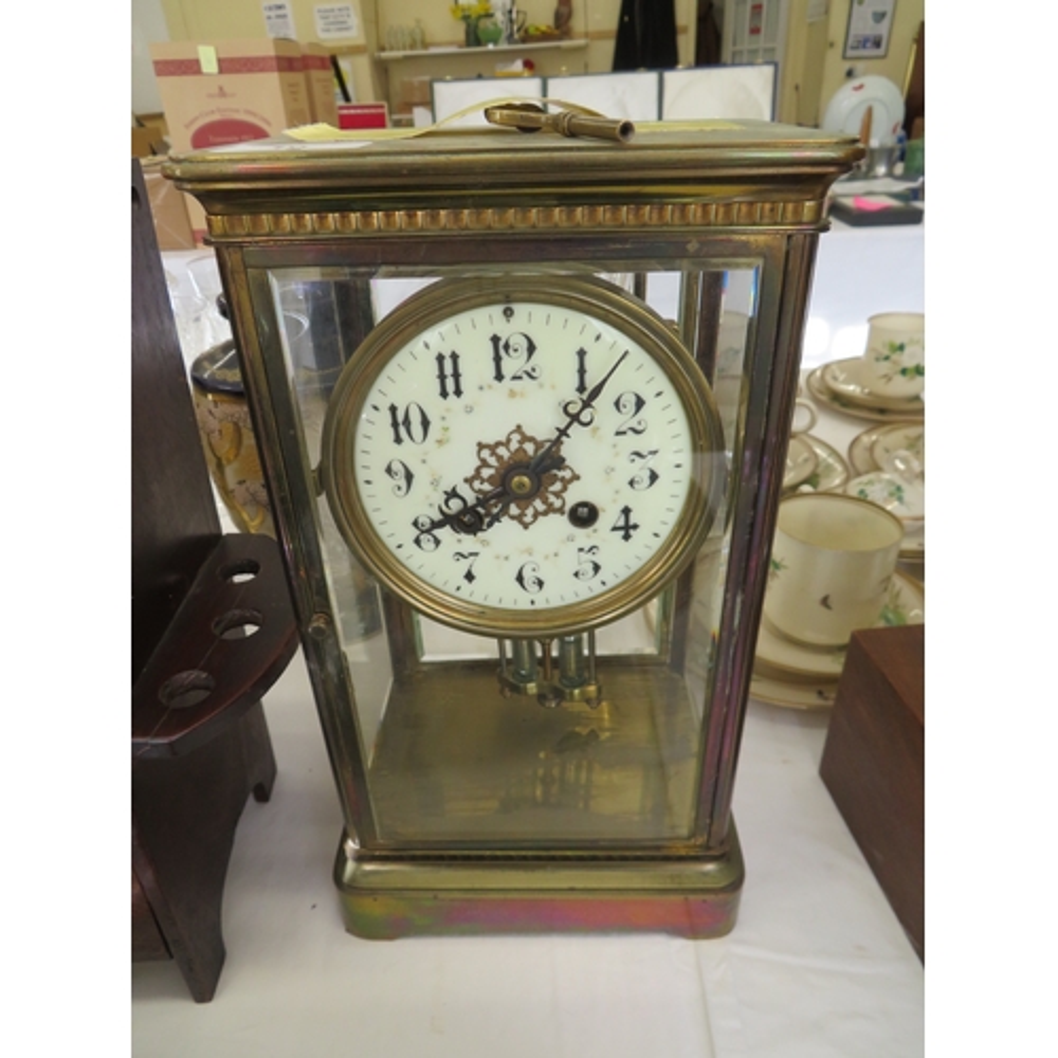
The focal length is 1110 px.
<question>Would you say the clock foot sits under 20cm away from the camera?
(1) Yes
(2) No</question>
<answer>(2) No</answer>
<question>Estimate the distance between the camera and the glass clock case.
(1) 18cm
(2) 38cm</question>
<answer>(2) 38cm</answer>
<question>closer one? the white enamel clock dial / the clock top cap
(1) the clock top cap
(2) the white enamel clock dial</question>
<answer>(1) the clock top cap</answer>
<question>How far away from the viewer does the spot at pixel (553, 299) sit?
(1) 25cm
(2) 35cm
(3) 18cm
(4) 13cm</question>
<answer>(2) 35cm</answer>
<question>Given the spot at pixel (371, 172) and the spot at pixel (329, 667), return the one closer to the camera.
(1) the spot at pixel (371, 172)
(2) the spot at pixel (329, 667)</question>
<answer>(1) the spot at pixel (371, 172)</answer>
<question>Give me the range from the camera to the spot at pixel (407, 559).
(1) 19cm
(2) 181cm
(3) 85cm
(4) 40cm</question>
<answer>(4) 40cm</answer>
